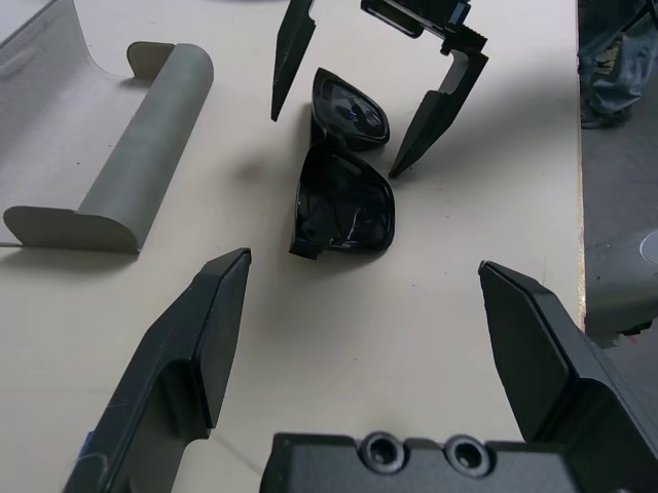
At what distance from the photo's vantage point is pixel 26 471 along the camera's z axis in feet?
0.513

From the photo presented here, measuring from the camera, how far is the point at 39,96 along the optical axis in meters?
0.264

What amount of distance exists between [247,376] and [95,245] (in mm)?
112

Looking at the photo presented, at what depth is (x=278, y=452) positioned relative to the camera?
0.060 m

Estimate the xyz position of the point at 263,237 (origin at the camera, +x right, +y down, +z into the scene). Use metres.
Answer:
(-0.037, -0.006, 0.232)

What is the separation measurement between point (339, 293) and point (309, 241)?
31 millimetres

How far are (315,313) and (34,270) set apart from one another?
0.491 ft

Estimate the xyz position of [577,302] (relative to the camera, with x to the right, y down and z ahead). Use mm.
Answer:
(133, 29, 215)

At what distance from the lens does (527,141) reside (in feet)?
0.972

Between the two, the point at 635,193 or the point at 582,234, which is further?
the point at 635,193

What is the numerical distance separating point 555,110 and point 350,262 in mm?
229

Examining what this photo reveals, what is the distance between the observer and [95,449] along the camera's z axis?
6.1 centimetres

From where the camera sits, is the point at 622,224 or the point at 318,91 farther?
the point at 622,224

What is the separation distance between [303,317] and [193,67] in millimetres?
207

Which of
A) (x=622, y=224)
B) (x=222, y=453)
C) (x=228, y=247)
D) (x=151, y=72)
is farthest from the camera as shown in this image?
(x=622, y=224)

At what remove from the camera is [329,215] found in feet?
0.736

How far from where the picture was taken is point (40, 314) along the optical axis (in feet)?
0.646

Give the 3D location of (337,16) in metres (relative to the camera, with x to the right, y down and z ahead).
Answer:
(0.009, -0.232, 0.402)

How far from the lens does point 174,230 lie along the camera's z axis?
232mm

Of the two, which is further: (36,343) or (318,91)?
(318,91)

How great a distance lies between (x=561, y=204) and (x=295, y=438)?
257mm

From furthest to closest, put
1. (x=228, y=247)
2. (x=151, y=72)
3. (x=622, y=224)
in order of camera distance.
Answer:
1. (x=622, y=224)
2. (x=151, y=72)
3. (x=228, y=247)

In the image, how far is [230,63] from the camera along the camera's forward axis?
34.3cm
